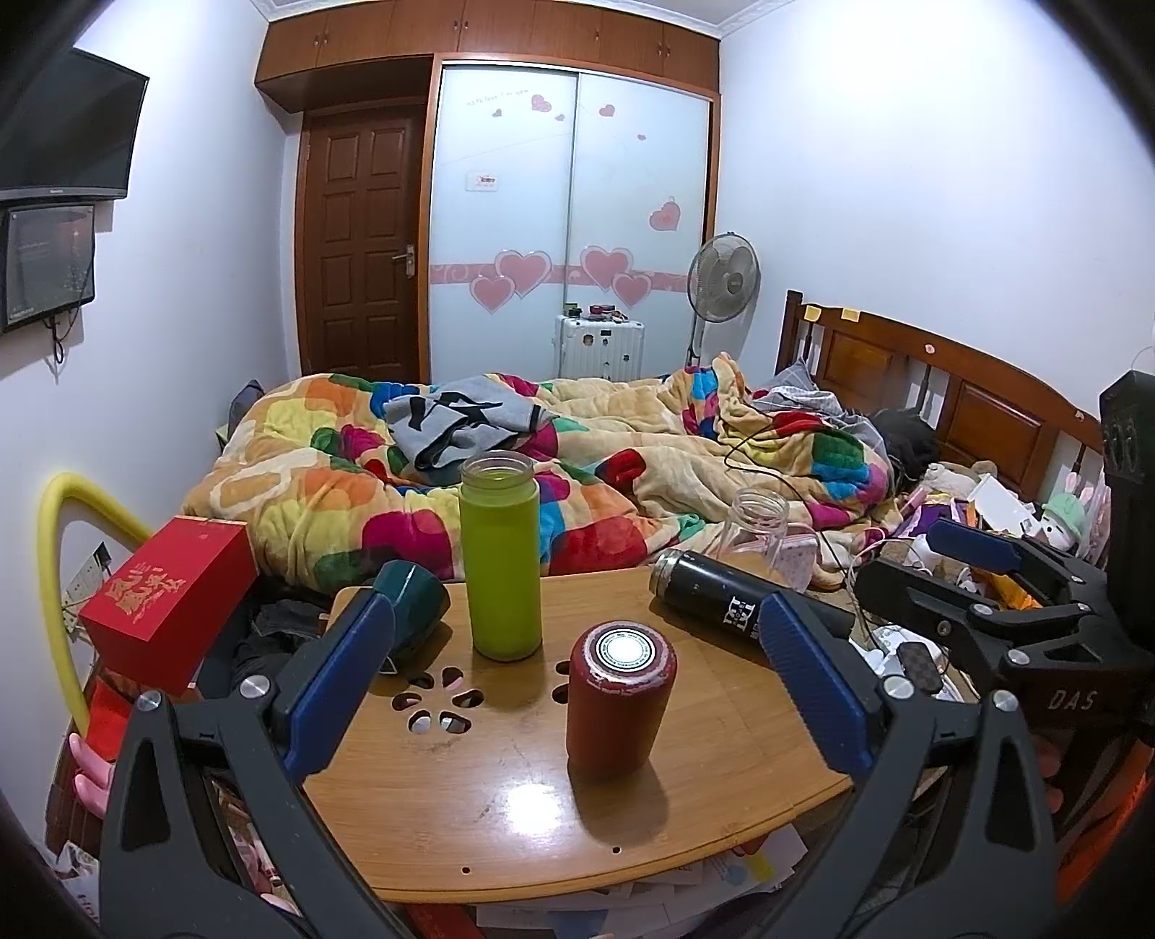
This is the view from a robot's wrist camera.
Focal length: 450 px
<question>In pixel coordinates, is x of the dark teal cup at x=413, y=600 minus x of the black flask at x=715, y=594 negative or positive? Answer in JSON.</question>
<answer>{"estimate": "negative"}</answer>
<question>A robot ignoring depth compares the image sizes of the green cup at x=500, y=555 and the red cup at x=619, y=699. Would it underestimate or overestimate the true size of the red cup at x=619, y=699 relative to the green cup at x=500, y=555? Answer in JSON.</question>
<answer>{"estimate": "overestimate"}</answer>
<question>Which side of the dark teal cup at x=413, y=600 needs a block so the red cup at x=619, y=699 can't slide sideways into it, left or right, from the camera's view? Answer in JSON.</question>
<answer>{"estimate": "right"}</answer>
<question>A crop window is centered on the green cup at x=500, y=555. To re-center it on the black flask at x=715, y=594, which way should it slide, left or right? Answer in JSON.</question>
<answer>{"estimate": "right"}</answer>
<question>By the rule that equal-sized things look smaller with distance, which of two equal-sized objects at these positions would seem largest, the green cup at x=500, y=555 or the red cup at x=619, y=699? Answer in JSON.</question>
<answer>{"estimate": "the red cup"}</answer>
